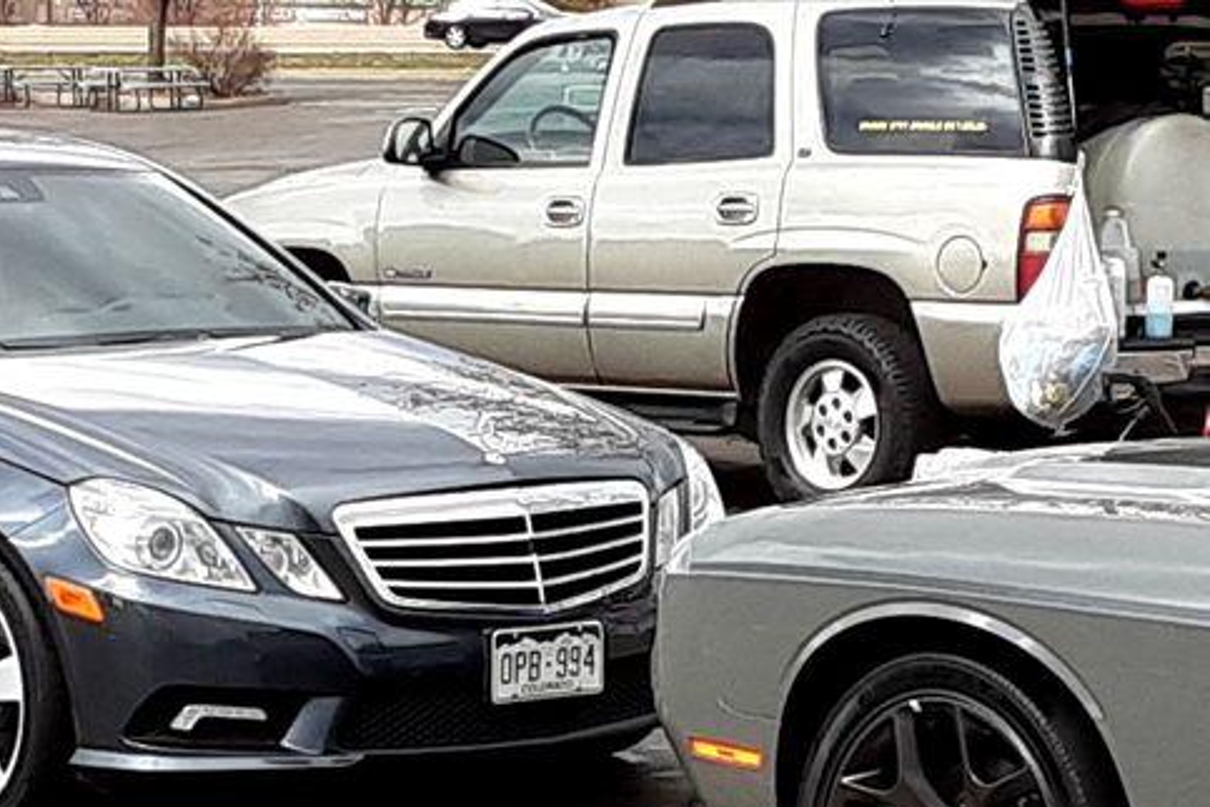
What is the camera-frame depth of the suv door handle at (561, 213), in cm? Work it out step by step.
Edge pixels: (544, 212), (583, 212)
Real size across the view ≈ 16.2 cm
Apparent size = 583 - 544 = 39 px
Focal length ≈ 2680 px
Distance from the camera = focal length × real size / apparent size = 2680 × 16.2 / 39 = 1113.2 cm
